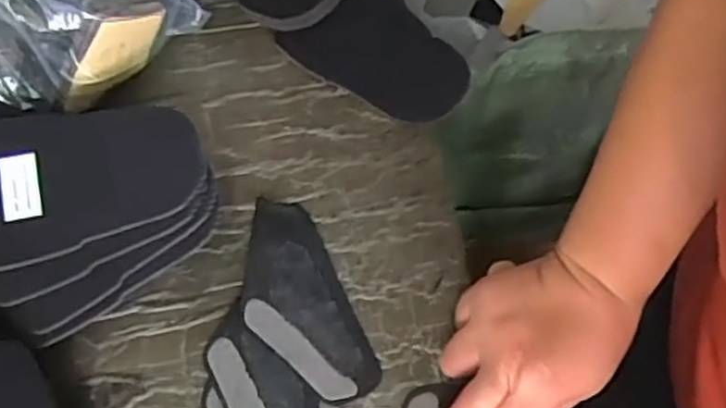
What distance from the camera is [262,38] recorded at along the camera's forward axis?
1.811 ft

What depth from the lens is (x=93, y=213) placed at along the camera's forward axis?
43.9 cm

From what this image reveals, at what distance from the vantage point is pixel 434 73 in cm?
52.7

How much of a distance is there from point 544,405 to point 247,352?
17.6 centimetres

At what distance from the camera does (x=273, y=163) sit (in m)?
0.51

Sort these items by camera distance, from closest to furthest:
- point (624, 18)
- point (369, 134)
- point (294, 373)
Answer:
point (294, 373) → point (369, 134) → point (624, 18)

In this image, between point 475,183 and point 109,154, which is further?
point 475,183

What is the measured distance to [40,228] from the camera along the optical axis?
435 mm

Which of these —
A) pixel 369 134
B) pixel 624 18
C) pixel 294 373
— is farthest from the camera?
pixel 624 18

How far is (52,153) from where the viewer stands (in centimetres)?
44.8

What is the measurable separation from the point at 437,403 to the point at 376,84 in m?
0.22

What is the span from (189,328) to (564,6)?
0.51 meters

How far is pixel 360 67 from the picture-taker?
1.731 ft

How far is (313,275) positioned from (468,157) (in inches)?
13.30

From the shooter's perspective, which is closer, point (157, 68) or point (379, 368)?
point (379, 368)

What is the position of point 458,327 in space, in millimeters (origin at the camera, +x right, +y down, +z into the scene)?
(58, 75, 444)

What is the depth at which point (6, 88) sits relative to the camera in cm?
46.2

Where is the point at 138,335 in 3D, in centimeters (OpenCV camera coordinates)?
(-14.2, 8.3, 46.6)

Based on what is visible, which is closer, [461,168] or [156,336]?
[156,336]

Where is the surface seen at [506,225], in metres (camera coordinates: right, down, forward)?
(0.174, 0.026, 0.886)

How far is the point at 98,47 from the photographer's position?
0.47 metres

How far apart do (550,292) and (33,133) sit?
0.32m
